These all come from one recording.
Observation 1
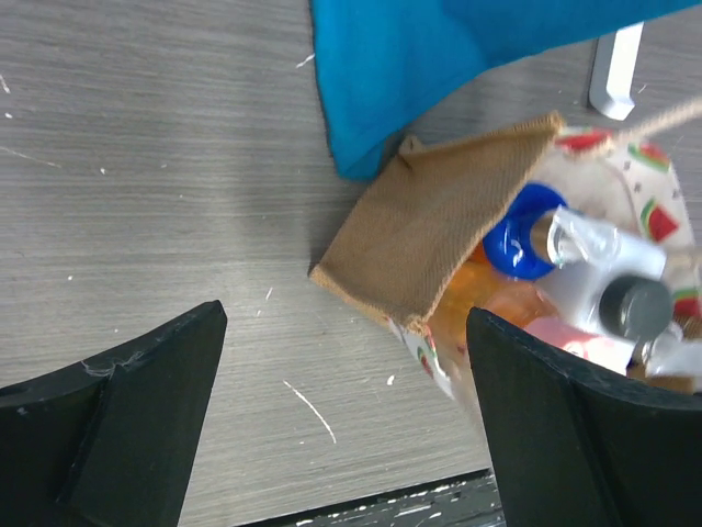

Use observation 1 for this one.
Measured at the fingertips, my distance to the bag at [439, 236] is ten centimetres.
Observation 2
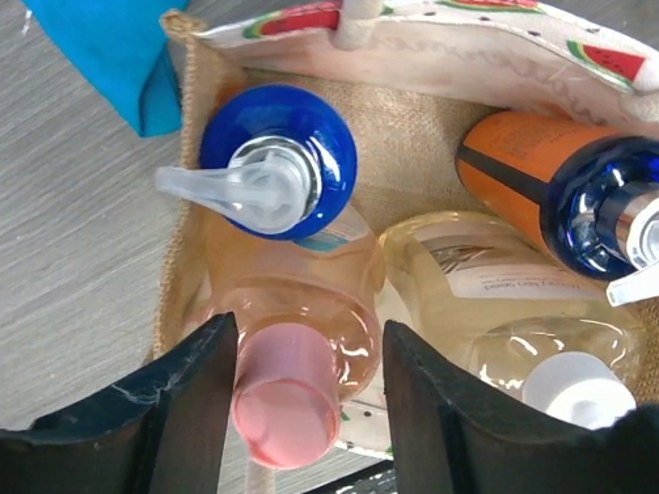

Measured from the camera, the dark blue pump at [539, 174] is twenty centimetres away.
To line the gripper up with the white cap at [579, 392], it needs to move nine centimetres right.
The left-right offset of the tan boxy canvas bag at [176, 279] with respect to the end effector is five centimetres left.
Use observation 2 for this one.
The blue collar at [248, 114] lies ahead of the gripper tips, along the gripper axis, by seven centimetres.
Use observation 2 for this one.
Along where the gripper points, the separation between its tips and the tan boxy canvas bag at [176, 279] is three centimetres.
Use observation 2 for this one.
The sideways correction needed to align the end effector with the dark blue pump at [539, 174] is nine centimetres right.
